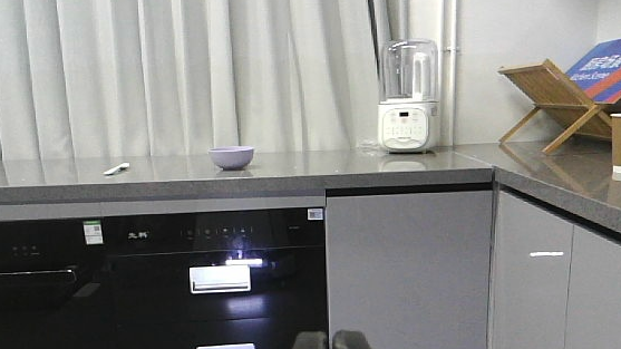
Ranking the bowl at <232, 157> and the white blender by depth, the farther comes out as the white blender.
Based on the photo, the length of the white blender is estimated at 1.2 feet.
